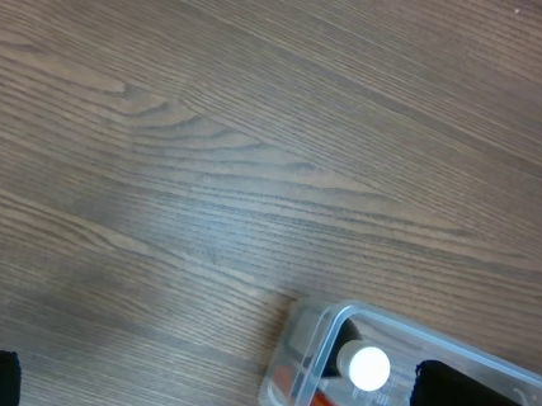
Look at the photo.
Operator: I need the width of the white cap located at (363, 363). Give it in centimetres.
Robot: 3.5 centimetres.
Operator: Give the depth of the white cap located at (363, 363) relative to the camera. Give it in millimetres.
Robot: 273 millimetres.
